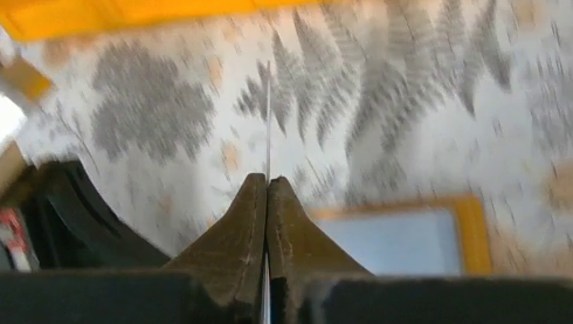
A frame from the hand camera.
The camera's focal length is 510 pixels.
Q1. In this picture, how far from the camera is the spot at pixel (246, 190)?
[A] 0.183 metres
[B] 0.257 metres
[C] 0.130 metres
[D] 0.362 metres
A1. C

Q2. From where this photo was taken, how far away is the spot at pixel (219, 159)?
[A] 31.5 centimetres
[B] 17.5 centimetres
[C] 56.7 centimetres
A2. A

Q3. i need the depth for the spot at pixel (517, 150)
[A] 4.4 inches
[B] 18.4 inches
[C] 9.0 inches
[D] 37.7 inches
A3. C

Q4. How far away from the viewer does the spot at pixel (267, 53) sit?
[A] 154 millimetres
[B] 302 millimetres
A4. B

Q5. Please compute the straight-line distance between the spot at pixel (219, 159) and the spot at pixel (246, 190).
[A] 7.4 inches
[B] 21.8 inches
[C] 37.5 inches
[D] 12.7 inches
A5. A

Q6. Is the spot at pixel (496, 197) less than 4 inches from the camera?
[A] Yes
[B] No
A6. B

